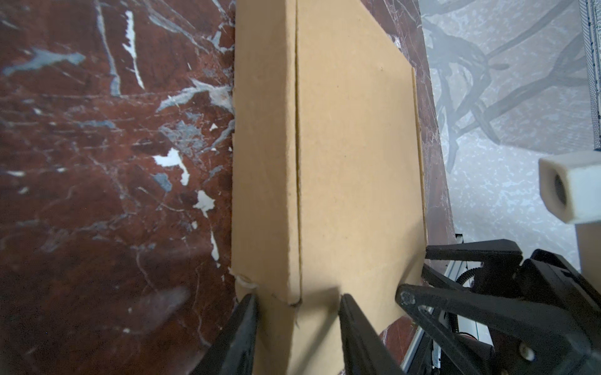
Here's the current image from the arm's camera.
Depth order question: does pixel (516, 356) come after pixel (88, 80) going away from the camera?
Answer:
yes
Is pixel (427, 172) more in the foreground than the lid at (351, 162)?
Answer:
no
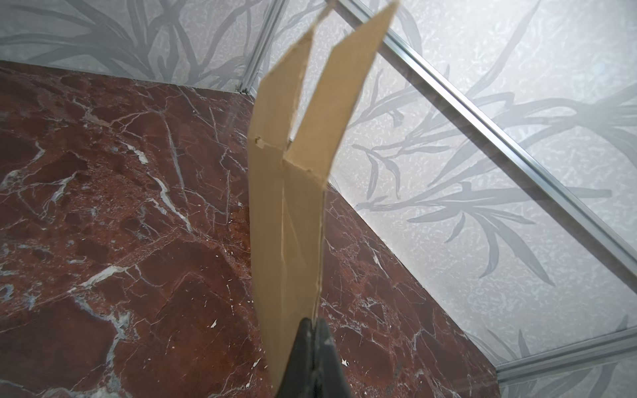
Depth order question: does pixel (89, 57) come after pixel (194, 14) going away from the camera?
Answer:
no
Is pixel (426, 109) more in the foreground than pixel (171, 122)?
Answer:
no
